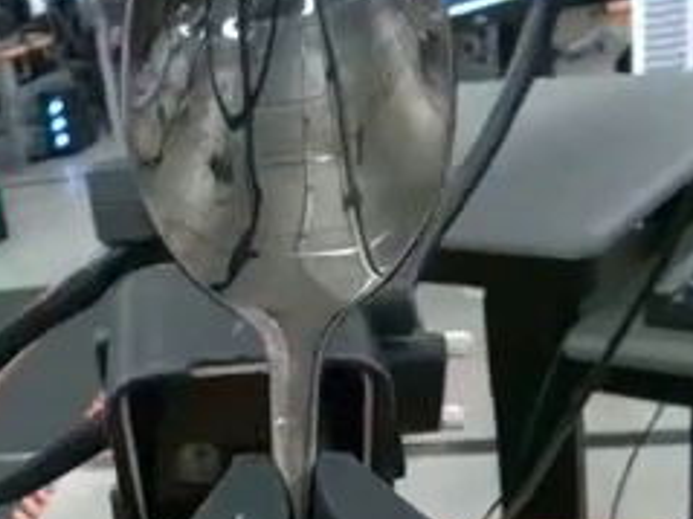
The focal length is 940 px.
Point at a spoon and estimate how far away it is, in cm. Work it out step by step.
Pixel: (288, 47)
Opposite edges: (137, 172), (447, 172)
Size in pixels = 447 - 137 = 310 px
Actual size: about 3.6 cm
Depth = focal length * actual size / size in pixels = 940 * 3.6 / 310 = 10.9 cm
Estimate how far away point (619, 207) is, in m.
0.723
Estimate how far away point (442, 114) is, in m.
0.109
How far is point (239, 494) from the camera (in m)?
0.094
